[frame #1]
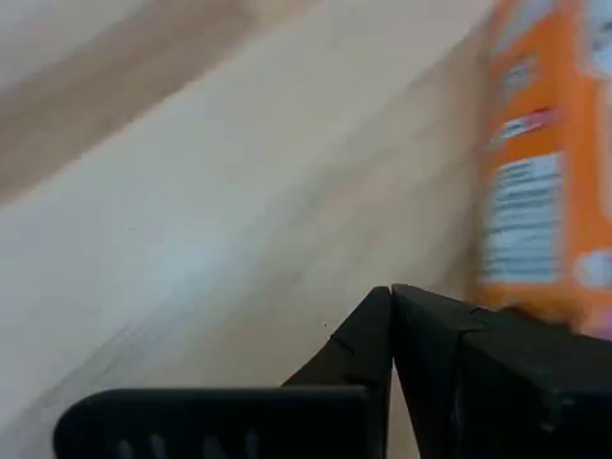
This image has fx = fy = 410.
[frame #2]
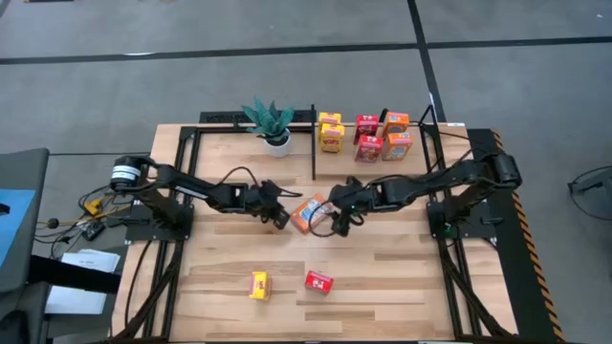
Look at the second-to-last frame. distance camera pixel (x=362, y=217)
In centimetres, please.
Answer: 13.2 cm
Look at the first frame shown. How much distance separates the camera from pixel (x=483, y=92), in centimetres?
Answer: 15.7 cm
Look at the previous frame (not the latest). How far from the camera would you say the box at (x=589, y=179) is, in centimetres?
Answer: 10.1 cm
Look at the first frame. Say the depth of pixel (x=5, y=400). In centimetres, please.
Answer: 9.9 cm
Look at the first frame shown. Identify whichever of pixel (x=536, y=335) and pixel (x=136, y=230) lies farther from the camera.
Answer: Pixel (x=136, y=230)
